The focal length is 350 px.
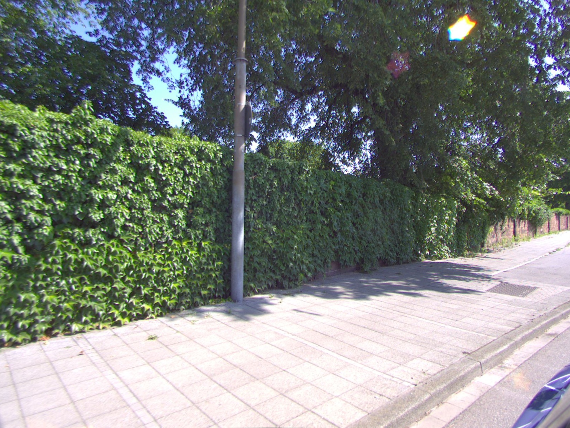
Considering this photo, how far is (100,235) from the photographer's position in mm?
4263

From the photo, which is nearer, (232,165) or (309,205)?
(232,165)

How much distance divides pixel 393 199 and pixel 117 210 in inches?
289

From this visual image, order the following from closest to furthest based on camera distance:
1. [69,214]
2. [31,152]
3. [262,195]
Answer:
[31,152]
[69,214]
[262,195]

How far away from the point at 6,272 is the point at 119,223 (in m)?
1.26

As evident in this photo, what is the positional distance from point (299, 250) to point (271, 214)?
1.01m

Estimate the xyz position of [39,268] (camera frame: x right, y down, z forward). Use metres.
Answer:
(-2.65, 0.57, 3.72)

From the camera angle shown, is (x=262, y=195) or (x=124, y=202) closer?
(x=124, y=202)

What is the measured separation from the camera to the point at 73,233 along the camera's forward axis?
4075mm

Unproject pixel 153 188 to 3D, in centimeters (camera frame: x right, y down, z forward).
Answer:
(-179, -34, 475)

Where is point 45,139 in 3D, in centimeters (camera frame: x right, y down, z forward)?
(-263, -79, 377)

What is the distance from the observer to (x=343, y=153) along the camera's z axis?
20.2m

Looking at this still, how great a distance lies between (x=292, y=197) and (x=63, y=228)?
158 inches

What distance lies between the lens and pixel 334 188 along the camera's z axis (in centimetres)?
770

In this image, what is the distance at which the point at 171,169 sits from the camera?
4.96 meters

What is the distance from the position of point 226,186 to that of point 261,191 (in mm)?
779

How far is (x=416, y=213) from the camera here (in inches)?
419

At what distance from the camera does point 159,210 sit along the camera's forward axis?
4.93 metres

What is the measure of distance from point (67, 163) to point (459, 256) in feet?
37.9

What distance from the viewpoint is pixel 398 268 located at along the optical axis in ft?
28.8

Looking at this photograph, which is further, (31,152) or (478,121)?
(478,121)

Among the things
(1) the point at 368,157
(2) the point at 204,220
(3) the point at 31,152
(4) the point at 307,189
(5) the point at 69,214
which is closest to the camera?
(3) the point at 31,152

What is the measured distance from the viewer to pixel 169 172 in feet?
16.2
